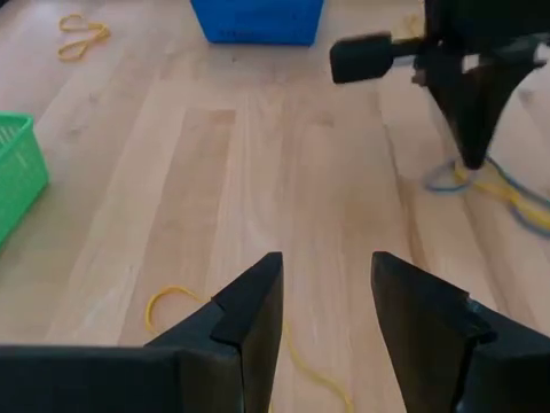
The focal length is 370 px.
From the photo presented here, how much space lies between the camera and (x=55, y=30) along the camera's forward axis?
479 millimetres

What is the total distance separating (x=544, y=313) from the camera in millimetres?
222

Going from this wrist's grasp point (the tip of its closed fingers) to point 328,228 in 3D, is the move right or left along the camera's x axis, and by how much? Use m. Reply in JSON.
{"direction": "right", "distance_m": 0.024}

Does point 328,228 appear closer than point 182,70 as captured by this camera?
Yes

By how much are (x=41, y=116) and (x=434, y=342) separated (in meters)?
0.414

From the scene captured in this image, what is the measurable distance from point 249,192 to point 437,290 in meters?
0.228

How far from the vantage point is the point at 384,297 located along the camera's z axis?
0.093 m

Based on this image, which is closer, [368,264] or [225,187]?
[368,264]

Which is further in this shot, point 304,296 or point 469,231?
point 469,231

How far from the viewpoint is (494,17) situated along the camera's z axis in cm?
18.4

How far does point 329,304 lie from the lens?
0.770 feet

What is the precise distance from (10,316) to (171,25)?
381mm

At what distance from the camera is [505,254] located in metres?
0.249

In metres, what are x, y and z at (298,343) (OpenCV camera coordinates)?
(0.014, 0.082, 0.221)

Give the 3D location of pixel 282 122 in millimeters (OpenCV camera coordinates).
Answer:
(7, -79, 349)

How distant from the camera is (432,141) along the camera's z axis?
0.323 m

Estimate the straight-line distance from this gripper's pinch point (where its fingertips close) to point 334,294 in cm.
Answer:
13.7

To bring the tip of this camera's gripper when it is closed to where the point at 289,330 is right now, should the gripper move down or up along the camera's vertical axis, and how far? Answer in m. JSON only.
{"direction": "down", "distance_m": 0.056}

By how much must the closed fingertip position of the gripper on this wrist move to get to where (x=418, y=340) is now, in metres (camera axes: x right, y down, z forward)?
(0.014, 0.007, -0.035)

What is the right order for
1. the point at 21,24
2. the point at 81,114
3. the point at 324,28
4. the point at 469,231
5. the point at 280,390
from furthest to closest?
the point at 21,24
the point at 324,28
the point at 81,114
the point at 469,231
the point at 280,390

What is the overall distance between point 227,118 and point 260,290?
11.69 inches

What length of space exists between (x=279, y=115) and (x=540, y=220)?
235 mm

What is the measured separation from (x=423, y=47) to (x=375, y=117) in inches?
4.50

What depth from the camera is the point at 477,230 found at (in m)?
0.263

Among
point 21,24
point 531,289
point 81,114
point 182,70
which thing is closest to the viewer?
point 531,289

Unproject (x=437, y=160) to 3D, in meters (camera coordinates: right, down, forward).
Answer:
(0.138, -0.039, 0.308)

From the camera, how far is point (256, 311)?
70 millimetres
